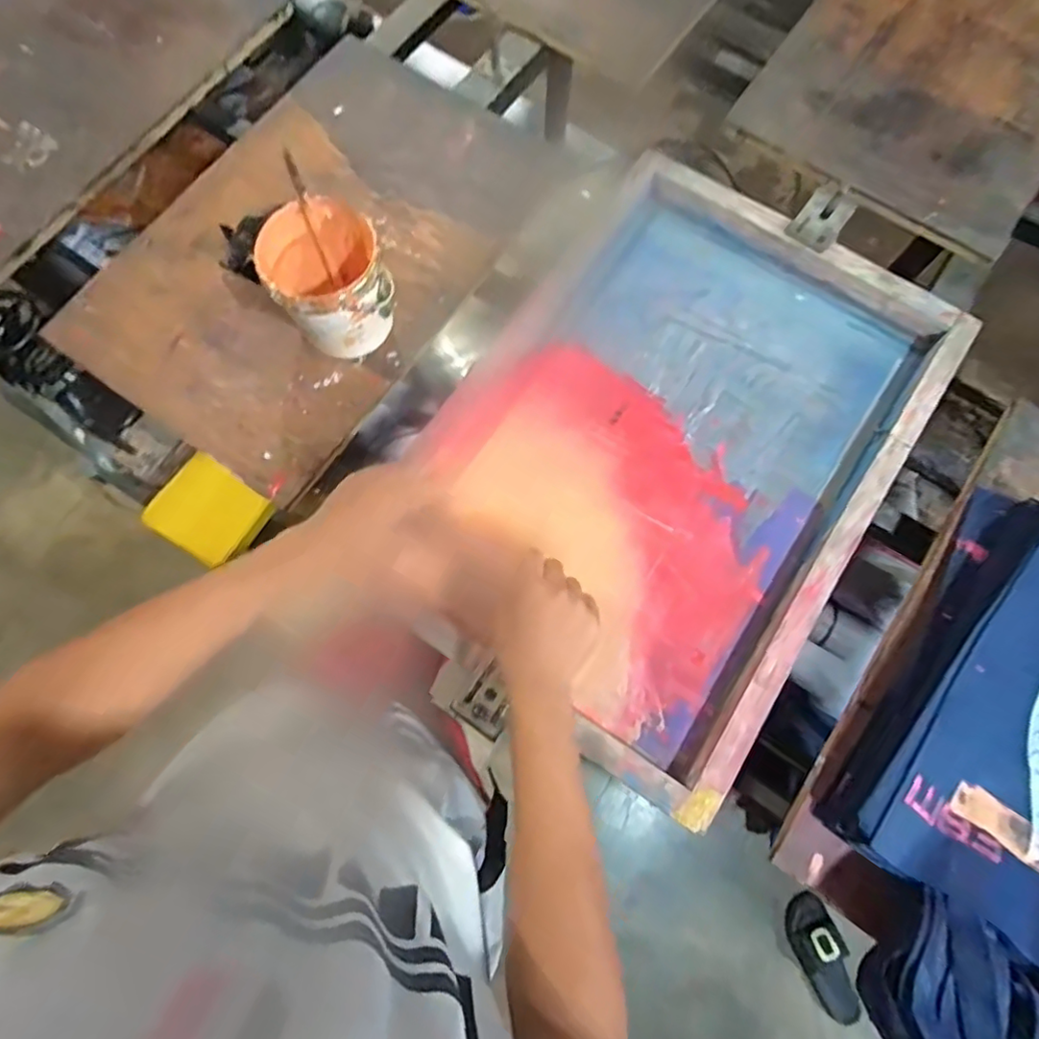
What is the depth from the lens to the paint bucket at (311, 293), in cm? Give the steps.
Edge pixels: (325, 196), (325, 355)
Physical size across the view ≈ 17.9 cm
Size in the image = 355 - 196 = 159 px
Focal length ≈ 590 px
Depth = focal length * physical size / size in the image = 590 * 17.9 / 159 = 66.4 cm
